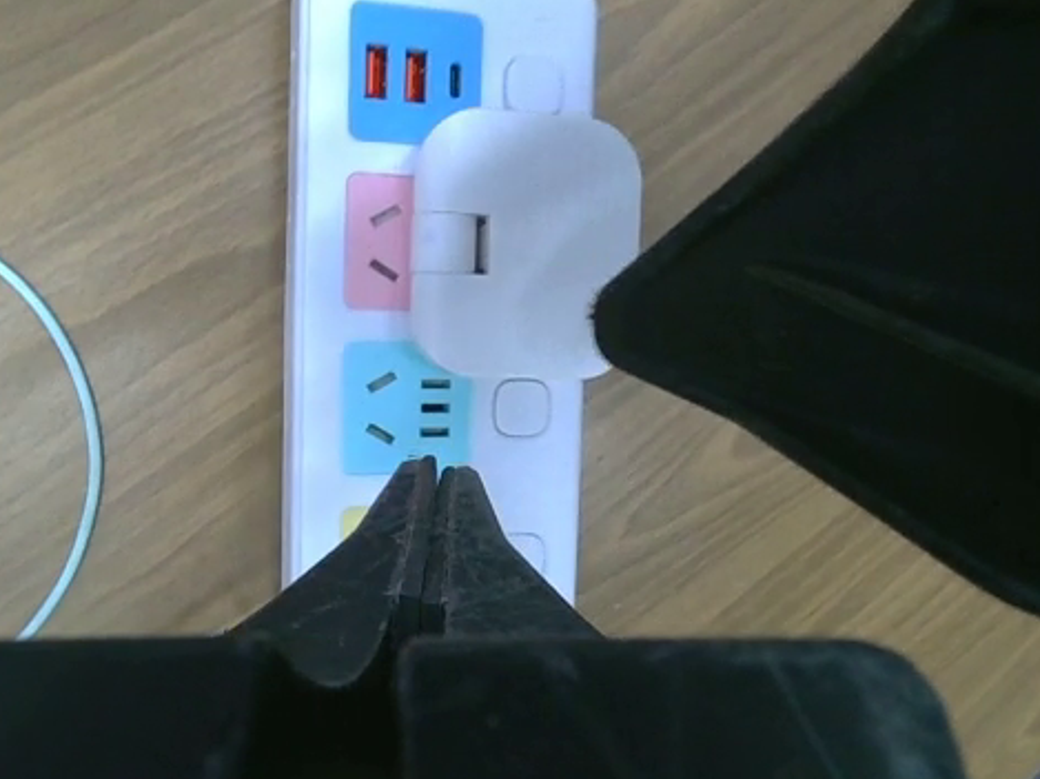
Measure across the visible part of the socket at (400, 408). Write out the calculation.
Physical span ~ 3.3 cm
Edges: (342, 408), (468, 408)
Span in the image = 468 - 342 = 126 px
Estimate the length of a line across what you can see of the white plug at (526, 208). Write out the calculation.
Physical span ~ 6.3 cm
Edges: (518, 376), (531, 114)
Span in the image = sqrt((531 - 518)**2 + (376 - 114)**2) = 262 px
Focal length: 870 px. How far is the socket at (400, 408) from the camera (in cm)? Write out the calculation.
Distance from the camera = focal length * physical span / span in the image = 870 * 3.3 / 126 = 22.8 cm
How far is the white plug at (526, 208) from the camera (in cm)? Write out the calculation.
Distance from the camera = focal length * physical span / span in the image = 870 * 6.3 / 262 = 20.9 cm
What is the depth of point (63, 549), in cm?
22.7
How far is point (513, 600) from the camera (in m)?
0.087
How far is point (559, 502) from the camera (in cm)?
23.5
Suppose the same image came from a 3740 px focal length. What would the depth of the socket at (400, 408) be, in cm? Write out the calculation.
Distance from the camera = focal length * physical span / span in the image = 3740 * 3.3 / 126 = 98.0 cm
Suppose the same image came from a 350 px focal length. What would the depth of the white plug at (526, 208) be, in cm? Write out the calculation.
Distance from the camera = focal length * physical span / span in the image = 350 * 6.3 / 262 = 8.4 cm
